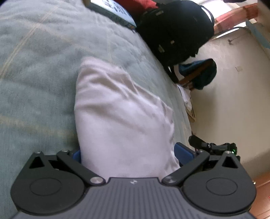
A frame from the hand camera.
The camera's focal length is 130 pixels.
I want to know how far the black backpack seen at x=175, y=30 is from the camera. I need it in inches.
20 in.
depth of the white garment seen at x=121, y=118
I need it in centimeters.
16 cm.
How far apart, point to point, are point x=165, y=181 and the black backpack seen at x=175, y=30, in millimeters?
673 mm.
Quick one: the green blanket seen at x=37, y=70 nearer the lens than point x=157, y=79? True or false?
True.
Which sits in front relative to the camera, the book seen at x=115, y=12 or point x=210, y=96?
The book seen at x=115, y=12.
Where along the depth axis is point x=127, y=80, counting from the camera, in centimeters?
21 cm.
